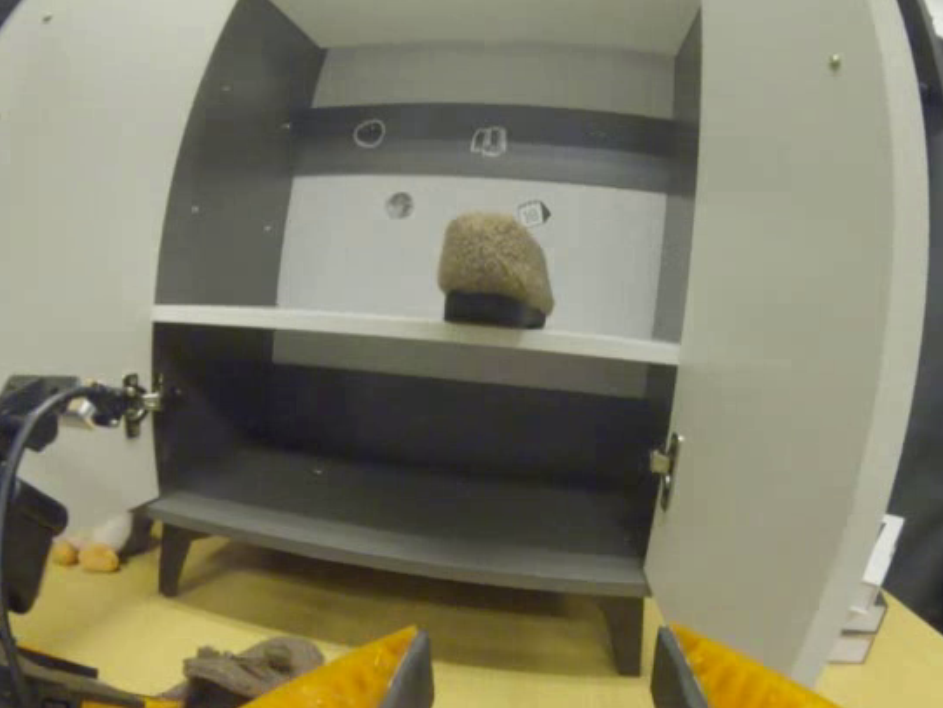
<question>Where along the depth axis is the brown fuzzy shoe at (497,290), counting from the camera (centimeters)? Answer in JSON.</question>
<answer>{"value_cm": 34.7}</answer>
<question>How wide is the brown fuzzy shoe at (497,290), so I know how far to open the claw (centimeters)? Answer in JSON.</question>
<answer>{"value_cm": 7.1}</answer>
